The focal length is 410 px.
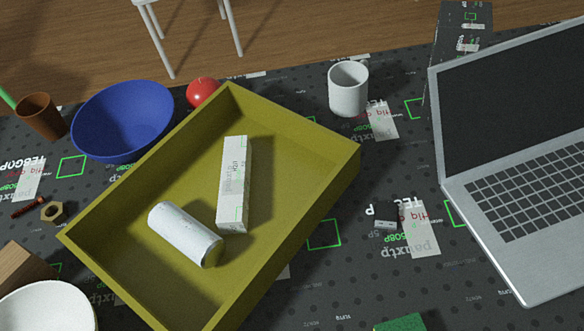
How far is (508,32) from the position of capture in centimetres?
89.2

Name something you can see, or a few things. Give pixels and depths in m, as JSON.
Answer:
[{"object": "box", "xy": [234, 185], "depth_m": 0.685}, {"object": "plug", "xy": [386, 215], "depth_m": 0.658}, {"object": "block", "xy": [22, 268], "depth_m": 0.609}, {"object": "nut", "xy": [51, 210], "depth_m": 0.743}]

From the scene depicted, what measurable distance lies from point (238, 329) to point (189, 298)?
0.093 meters

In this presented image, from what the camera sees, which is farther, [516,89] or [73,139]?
[73,139]

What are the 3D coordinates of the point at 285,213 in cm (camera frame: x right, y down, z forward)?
(-1.1, 8.1, 69.1)

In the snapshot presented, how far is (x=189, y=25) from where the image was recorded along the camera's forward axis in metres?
2.438

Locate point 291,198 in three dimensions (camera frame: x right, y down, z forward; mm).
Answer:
(-1, 58, 706)

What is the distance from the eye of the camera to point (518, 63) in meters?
0.617

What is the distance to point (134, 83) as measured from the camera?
0.833 meters

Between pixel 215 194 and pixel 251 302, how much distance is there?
0.715 feet

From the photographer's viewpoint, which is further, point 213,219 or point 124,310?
point 213,219

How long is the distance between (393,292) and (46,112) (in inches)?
28.42

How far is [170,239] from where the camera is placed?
2.111 feet

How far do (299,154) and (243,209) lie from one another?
16.2 cm

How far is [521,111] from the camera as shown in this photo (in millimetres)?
655

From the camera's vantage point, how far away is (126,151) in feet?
2.669

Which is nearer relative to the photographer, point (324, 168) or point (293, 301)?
point (293, 301)

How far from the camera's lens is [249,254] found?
2.147 feet
